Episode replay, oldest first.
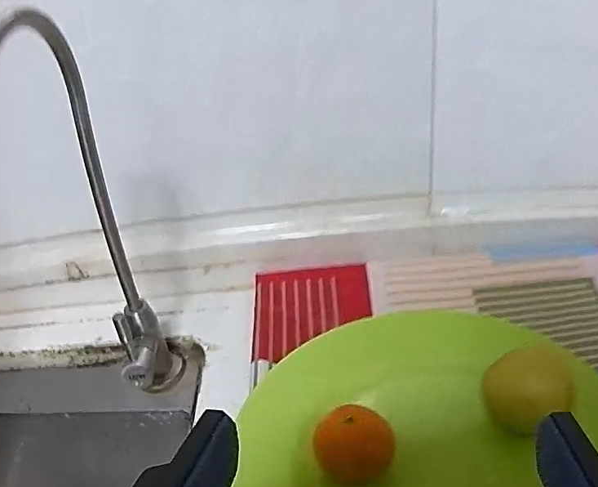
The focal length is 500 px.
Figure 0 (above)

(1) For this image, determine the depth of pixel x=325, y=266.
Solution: Approx. 0.390 metres
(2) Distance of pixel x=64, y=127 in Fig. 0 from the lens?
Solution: Approx. 0.354 metres
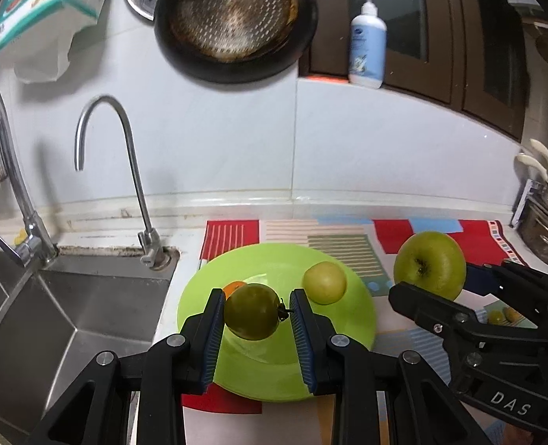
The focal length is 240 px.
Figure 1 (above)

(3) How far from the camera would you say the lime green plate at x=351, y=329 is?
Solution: Approx. 0.229 metres
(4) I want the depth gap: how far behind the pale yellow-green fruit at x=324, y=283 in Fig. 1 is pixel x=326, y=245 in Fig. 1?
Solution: Approx. 0.119 metres
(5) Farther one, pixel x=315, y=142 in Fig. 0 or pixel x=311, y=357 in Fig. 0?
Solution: Pixel x=315, y=142 in Fig. 0
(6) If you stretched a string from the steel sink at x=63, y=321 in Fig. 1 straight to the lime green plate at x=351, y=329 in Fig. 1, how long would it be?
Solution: Approx. 0.389 metres
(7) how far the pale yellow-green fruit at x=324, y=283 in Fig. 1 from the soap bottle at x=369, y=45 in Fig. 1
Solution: Approx. 0.359 metres
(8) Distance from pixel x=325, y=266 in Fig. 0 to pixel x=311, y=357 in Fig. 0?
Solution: Approx. 0.105 metres
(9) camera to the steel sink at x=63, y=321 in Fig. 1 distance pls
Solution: Approx. 0.230 metres
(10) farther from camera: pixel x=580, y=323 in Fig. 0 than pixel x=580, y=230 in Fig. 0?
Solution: No
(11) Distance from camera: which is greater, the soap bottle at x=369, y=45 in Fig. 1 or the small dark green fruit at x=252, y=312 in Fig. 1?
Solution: The soap bottle
